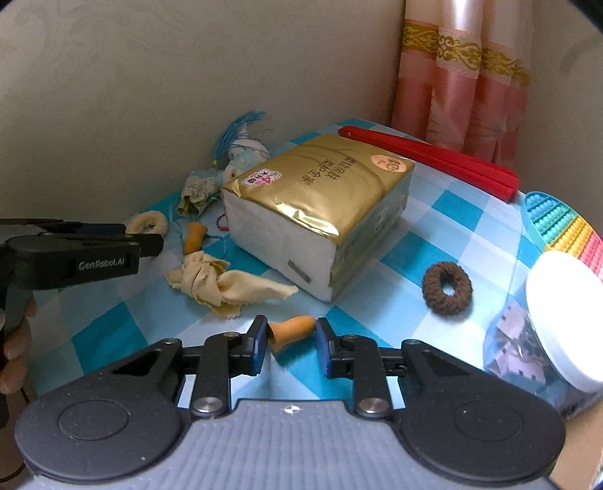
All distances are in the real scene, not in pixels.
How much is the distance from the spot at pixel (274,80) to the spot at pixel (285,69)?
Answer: Around 2.4 centimeters.
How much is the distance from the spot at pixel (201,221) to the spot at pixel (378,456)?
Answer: Around 24.6 centimeters.
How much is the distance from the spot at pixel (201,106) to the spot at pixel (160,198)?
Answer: Around 11.3 centimeters.
